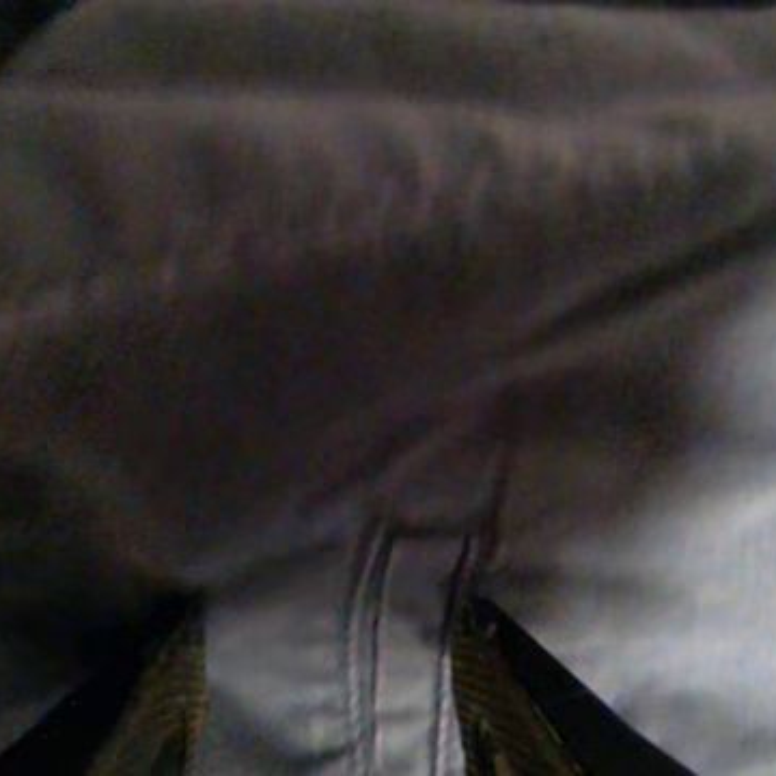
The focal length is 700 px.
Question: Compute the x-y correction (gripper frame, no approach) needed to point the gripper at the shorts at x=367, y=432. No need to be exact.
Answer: Right by 1 cm / up by 2 cm.

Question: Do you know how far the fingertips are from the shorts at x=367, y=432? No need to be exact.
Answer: Roughly 3 cm.

